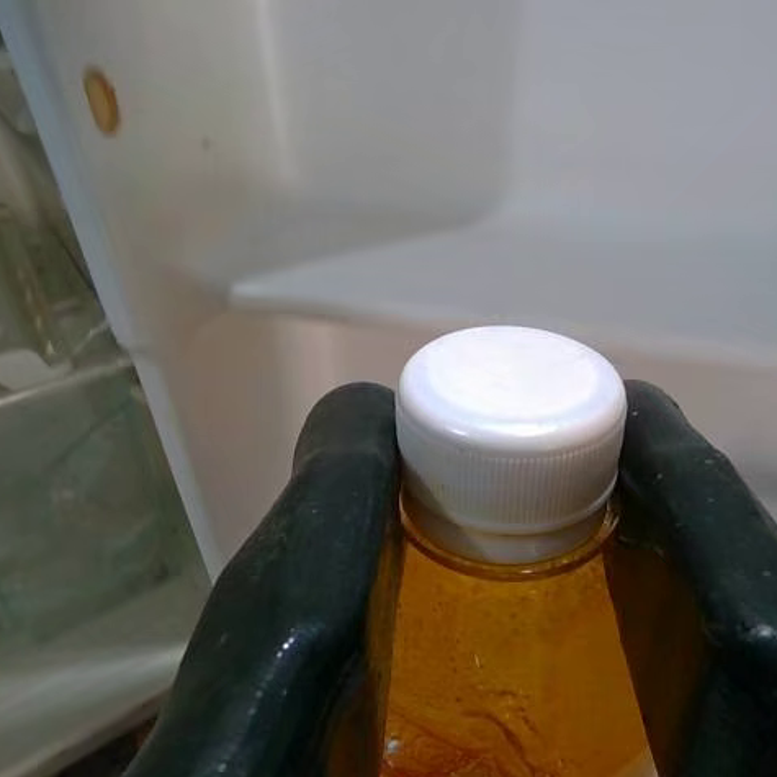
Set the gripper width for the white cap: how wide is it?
2.6 cm

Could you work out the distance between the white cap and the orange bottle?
3.9 cm

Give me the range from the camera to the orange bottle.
8.7 cm

